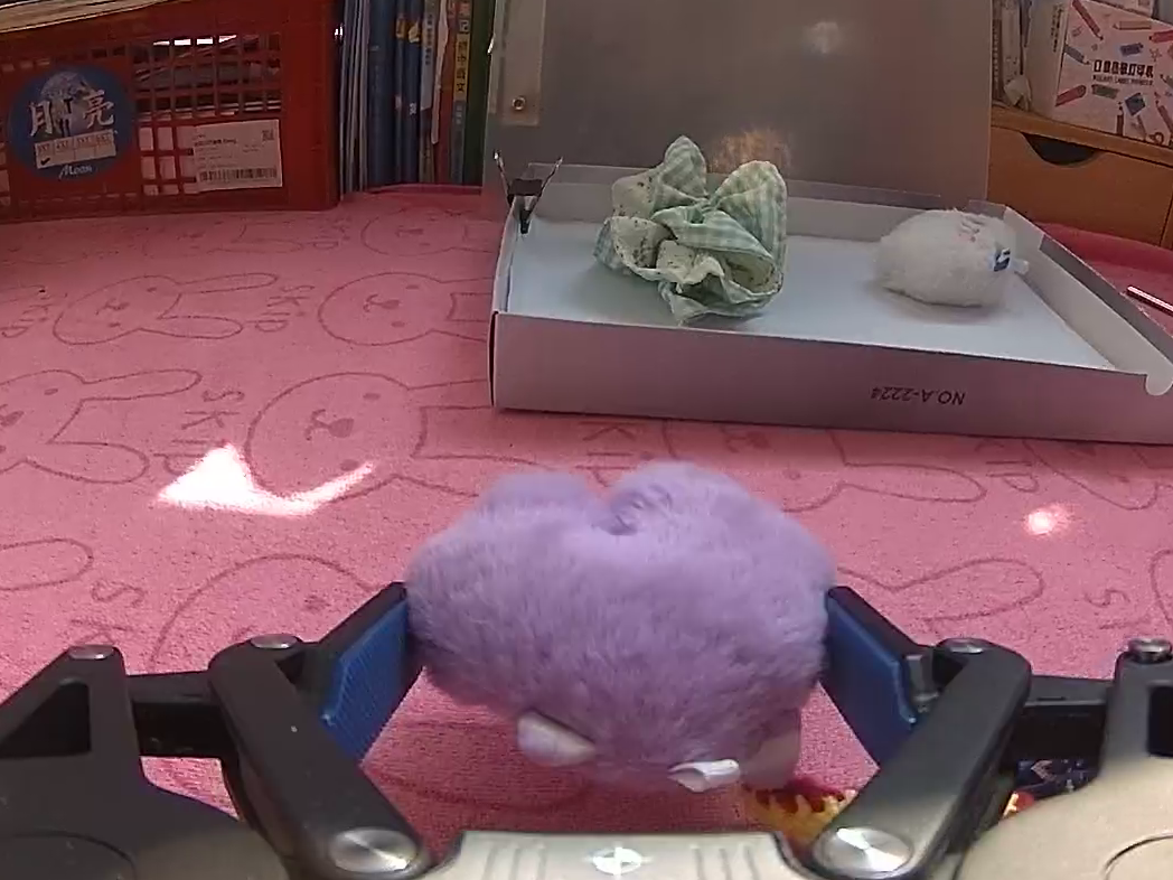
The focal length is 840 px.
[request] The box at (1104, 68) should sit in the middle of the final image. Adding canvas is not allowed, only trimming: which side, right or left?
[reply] Left
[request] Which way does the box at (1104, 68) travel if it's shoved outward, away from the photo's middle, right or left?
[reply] Right
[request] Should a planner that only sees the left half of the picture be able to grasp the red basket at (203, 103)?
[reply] Yes
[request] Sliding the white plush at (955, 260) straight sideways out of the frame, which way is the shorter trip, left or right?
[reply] Right
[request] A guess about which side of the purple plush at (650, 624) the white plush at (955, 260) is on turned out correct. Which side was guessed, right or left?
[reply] Right
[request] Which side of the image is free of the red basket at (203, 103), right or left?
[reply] Right
